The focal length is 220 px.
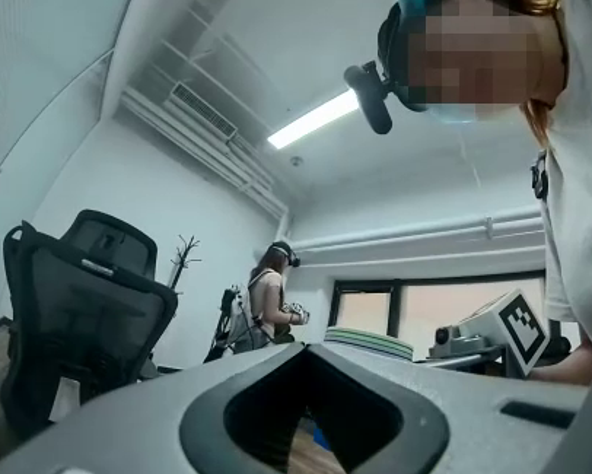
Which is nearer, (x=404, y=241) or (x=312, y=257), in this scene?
(x=404, y=241)

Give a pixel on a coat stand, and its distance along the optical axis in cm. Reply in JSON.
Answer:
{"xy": [184, 258], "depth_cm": 257.6}

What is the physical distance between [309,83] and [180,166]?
6.404 ft

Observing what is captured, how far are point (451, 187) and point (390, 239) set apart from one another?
43.25 inches

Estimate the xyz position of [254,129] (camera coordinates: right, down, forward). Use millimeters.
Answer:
(-594, -1515, 2897)

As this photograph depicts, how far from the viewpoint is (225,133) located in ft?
8.076

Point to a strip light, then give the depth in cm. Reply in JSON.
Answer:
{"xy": [315, 118], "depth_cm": 196.3}

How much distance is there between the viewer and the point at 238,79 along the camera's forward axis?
2267mm

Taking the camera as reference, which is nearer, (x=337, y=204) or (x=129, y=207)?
(x=129, y=207)

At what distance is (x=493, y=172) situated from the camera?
1.956m

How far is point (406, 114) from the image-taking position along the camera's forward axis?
2.160m

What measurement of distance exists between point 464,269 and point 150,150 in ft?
13.154

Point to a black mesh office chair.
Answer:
(85, 305)

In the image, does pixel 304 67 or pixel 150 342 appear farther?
pixel 304 67

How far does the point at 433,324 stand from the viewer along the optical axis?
213.8 cm

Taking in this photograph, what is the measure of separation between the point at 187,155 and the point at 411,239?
3.016 metres

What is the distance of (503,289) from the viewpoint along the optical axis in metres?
1.766

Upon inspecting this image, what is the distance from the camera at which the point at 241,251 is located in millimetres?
3301

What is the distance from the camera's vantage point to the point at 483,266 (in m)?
1.918

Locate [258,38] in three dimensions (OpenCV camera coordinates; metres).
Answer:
(-0.408, -2.040, 1.800)
